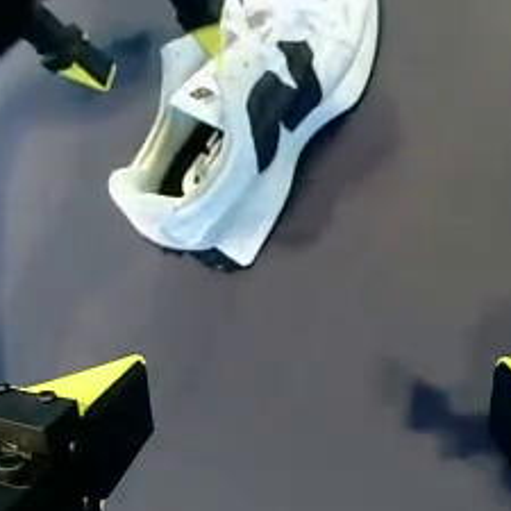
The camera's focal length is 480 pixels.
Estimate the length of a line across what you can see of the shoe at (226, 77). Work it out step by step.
Actual span ~ 12.8 cm
Opposite edges: (172, 42), (314, 135)
Span in pixels = sqrt((314 - 172)**2 + (135 - 42)**2) = 170 px
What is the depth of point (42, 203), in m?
0.500
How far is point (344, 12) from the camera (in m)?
0.346
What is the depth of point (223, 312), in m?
0.372
